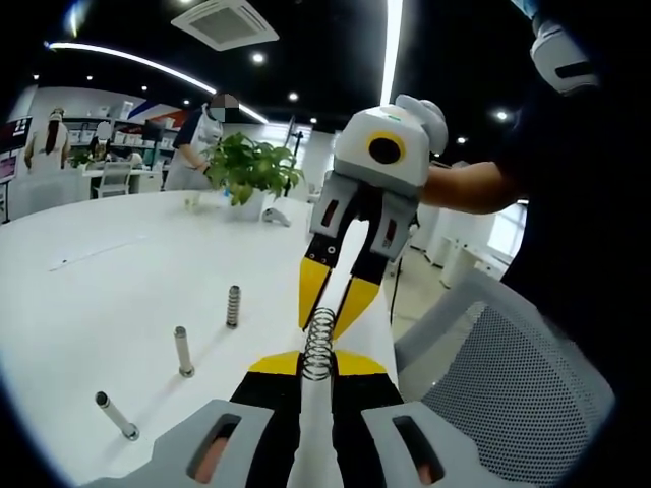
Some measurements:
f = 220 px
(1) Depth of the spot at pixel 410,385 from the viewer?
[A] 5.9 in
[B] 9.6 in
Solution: B
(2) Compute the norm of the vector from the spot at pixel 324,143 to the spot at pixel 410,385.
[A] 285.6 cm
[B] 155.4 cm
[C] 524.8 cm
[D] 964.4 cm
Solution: C
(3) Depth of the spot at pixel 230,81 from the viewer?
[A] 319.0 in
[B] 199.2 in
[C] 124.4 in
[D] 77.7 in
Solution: C
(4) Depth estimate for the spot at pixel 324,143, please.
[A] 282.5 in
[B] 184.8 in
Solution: B
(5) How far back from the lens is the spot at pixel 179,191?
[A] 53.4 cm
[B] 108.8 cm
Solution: B
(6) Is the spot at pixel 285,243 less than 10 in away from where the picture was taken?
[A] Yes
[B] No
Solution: B
